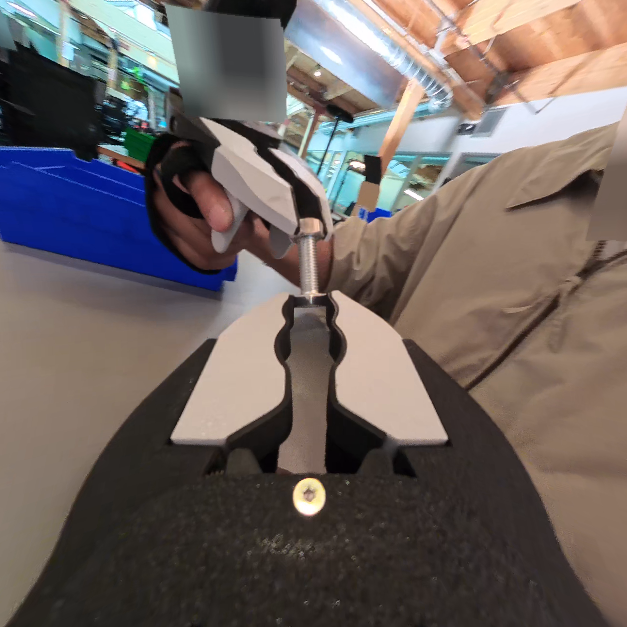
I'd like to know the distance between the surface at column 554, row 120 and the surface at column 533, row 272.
438.7 centimetres.

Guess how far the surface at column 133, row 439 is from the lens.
6.2 centimetres.

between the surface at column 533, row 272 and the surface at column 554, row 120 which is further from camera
The surface at column 554, row 120.

